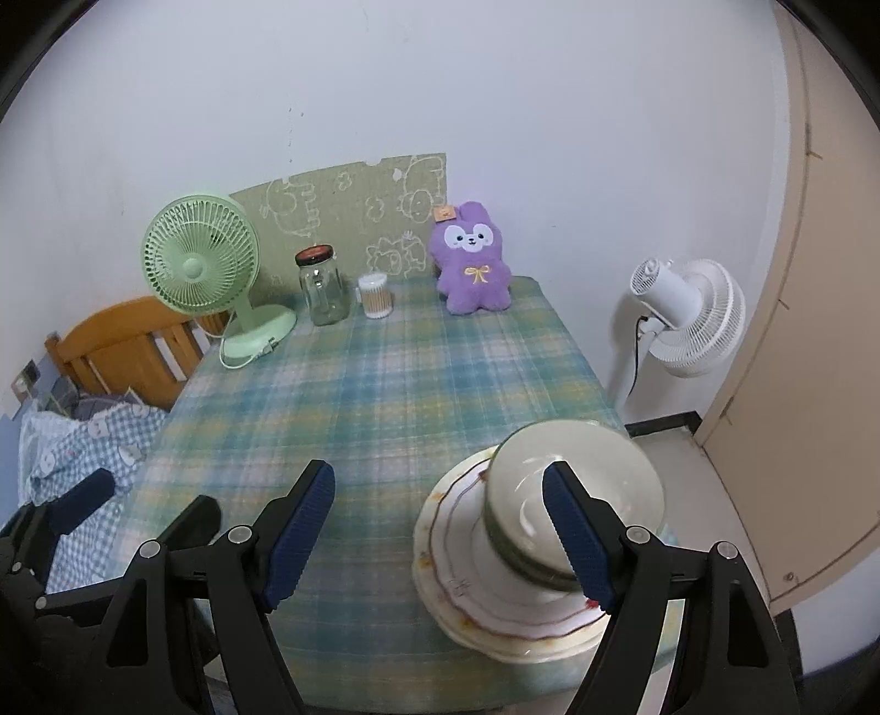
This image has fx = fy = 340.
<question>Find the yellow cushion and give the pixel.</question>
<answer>no yellow cushion in this image</answer>
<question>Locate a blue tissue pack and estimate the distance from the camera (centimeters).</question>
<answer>no blue tissue pack visible</answer>
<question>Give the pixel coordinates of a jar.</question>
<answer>(323, 286)</answer>
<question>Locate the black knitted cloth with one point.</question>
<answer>no black knitted cloth in this image</answer>
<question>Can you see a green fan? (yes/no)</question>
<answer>yes</answer>
